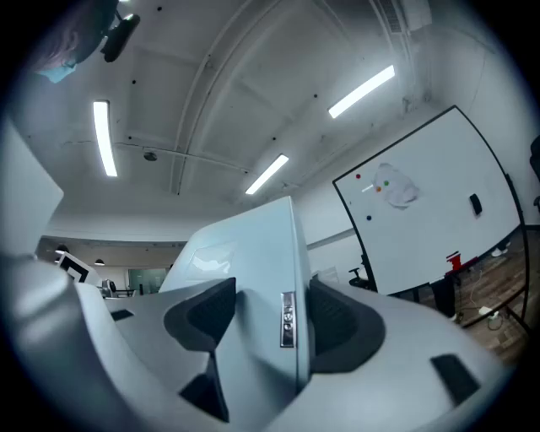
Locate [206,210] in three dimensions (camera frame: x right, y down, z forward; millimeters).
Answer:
(-1798, -143, 3253)

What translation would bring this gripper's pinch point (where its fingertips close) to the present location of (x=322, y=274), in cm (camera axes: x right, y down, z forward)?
(109.6, 121.6, 238.8)

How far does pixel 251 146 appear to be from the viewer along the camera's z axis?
2.385 m

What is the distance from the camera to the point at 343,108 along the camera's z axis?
4.415ft

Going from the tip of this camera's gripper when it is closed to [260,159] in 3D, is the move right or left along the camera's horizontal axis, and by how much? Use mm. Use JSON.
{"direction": "left", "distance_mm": 261}

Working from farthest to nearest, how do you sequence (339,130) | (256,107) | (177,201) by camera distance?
(177,201), (339,130), (256,107)

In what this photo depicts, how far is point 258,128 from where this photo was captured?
2.072m

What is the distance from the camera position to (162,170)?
2.191 meters

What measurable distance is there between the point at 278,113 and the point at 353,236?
3020mm

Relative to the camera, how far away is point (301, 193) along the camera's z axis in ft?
12.021

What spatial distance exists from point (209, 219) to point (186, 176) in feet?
4.099

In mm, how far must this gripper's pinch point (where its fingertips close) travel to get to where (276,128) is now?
2651

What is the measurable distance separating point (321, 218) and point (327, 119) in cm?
231.8

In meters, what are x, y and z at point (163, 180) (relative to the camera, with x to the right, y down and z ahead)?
(-2.615, -0.837, 2.458)

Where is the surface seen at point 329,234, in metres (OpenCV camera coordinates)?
(1.456, 0.468, 3.054)

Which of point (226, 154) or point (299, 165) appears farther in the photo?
point (299, 165)

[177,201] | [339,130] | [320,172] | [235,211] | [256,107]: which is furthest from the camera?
[235,211]

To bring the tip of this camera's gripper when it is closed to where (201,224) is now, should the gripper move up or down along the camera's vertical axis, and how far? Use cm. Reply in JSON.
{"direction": "down", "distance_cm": 15.9}

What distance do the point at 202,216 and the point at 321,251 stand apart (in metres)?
3.300

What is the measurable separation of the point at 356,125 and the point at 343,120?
38.7 cm

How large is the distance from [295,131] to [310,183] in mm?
1570

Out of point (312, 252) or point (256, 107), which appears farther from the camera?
point (312, 252)

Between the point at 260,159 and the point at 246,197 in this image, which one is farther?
the point at 246,197

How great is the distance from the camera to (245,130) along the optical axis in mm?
2041

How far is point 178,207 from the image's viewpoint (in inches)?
108.36

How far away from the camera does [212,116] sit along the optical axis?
5.230 ft

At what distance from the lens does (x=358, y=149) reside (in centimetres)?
252.0
